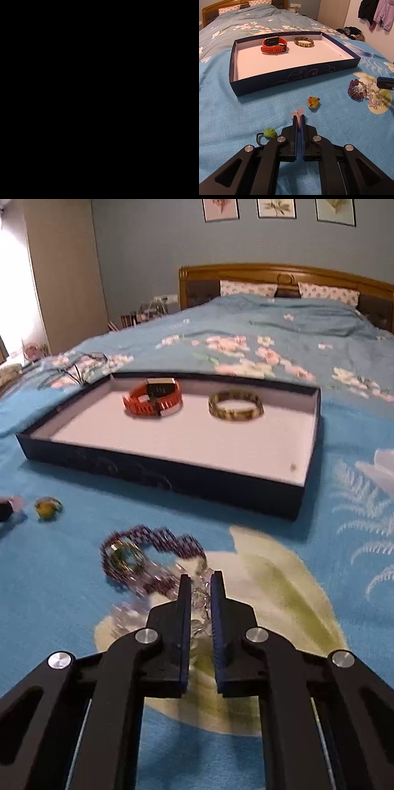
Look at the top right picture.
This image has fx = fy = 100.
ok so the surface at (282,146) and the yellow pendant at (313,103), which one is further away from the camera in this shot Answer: the yellow pendant at (313,103)
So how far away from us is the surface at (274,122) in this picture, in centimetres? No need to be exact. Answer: roughly 13 centimetres
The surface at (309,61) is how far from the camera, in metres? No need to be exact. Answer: roughly 0.23 metres
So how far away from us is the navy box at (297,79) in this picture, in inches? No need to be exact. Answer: roughly 7 inches
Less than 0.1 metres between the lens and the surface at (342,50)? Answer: no
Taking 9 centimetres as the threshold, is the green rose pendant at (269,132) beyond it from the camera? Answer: yes
